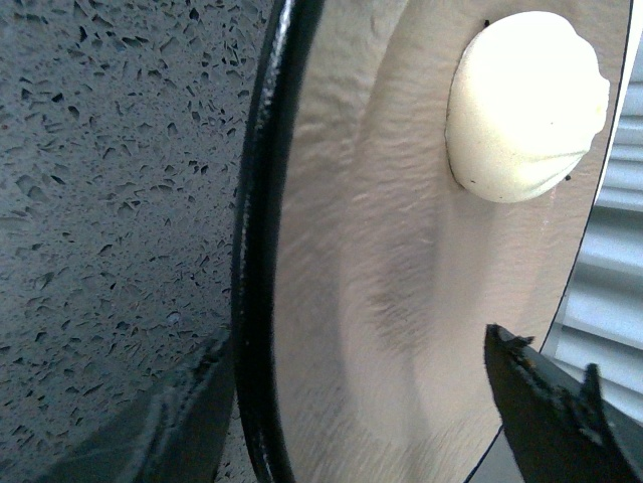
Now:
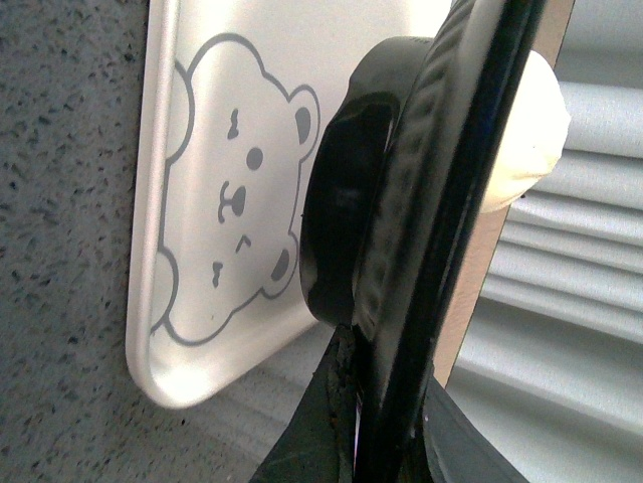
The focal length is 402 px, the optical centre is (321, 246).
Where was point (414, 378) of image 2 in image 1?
on the gripper
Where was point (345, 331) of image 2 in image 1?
on the gripper
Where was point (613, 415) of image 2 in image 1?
out of view
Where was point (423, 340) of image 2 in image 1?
on the gripper
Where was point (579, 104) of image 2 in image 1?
out of view
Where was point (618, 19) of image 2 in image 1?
out of view
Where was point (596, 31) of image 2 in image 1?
out of view
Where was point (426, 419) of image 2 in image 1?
on the gripper
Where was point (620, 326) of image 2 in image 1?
out of view
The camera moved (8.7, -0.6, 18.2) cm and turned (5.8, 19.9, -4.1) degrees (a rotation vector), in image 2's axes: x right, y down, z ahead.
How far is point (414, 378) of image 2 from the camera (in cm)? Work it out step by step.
Same point in image 1: it moves with the camera, so can't triangulate
Depth by eye ≈ 6.3 cm
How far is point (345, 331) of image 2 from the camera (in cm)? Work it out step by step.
Same point in image 1: it moves with the camera, so can't triangulate
Depth by eye ≈ 9.2 cm
